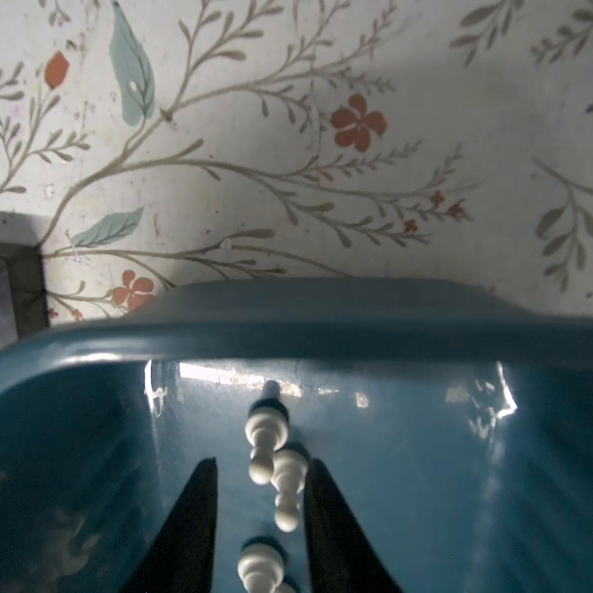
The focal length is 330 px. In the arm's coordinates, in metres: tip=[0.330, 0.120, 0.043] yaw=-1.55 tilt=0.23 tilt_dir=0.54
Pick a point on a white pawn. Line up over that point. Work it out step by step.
White pawn: pixel (267, 425)
Spot straight below the gripper: (264, 433)
Offset right in the picture ~ 0.001 m
Offset up in the picture ~ -0.003 m
Picture right, in the arm's axes = (cos(yaw), sin(yaw)) = (cos(-1.55), sin(-1.55)) = (0.021, -1.000)
Picture up, in the arm's axes = (-sin(yaw), cos(yaw)) = (1.000, 0.021)
Move = offset right * picture right + offset up * picture up = 0.001 * (0.021, -1.000) + (-0.003) * (1.000, 0.021) = (-0.003, -0.001) m
Target = tip + move = (0.330, 0.120) + (-0.003, -0.001) = (0.327, 0.119) m
Distance to move = sqrt((-0.003)**2 + (-0.001)**2) = 0.003 m
Lined up to begin with (within 0.02 m)? 0.003 < 0.02, so yes
